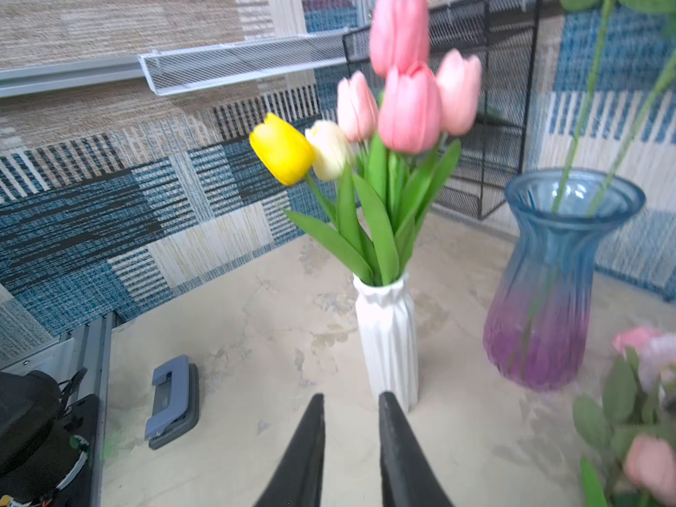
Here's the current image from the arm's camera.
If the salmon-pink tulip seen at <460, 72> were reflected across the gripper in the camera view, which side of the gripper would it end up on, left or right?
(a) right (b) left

b

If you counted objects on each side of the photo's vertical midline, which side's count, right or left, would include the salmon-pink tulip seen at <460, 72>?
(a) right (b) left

a

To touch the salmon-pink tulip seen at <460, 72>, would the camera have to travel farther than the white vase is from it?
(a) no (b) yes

a

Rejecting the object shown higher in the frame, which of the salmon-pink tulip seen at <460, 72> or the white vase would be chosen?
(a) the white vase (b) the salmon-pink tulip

a

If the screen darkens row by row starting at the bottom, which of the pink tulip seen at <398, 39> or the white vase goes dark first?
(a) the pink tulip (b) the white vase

b

